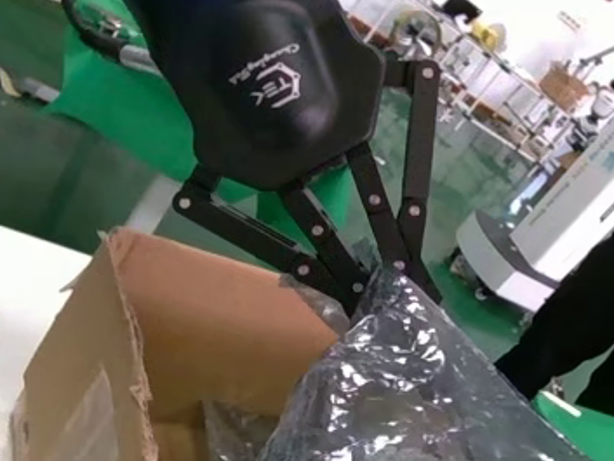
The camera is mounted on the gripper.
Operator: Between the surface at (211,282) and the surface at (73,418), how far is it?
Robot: 0.134 meters or so.
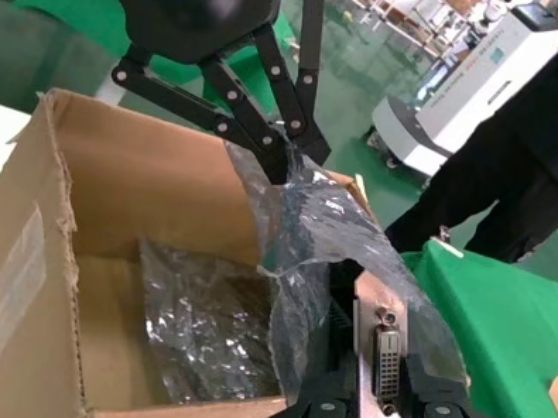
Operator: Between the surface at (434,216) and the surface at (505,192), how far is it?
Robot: 0.250 meters or so.
